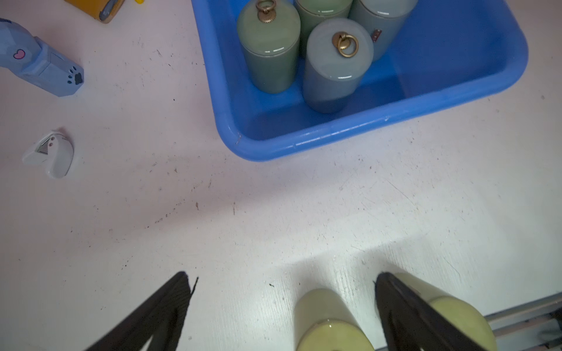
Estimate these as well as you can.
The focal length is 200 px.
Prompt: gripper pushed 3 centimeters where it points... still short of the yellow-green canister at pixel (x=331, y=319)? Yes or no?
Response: Yes.

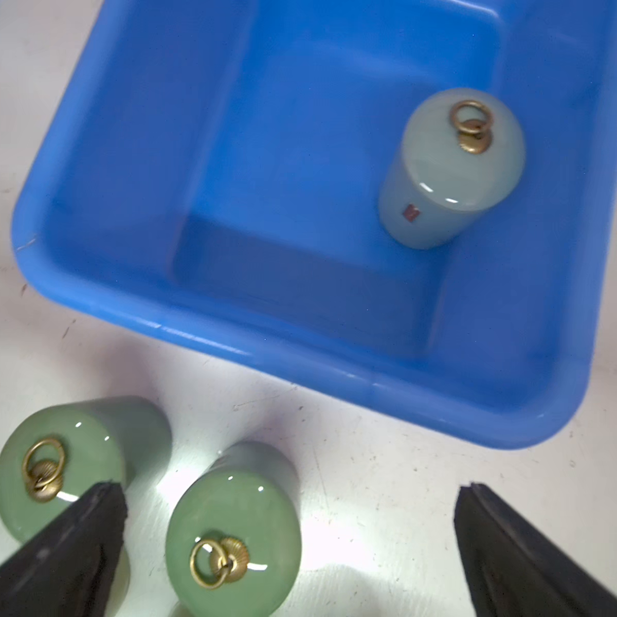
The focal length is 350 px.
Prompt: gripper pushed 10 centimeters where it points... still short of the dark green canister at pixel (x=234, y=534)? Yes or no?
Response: No.

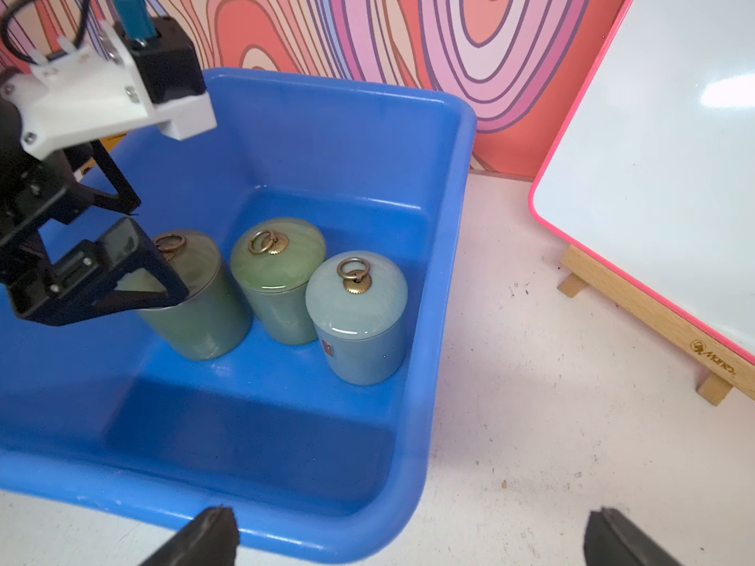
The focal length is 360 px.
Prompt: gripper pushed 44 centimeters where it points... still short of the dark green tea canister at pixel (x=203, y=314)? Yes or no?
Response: No.

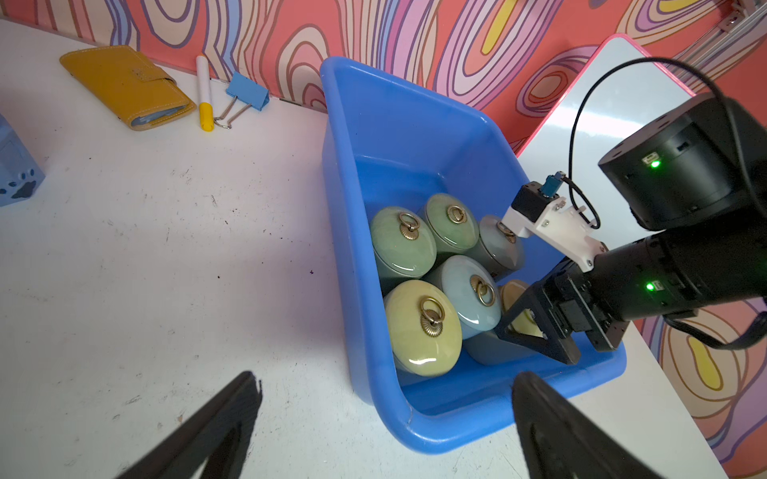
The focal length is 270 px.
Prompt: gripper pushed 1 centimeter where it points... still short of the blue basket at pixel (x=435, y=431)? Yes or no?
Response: Yes.

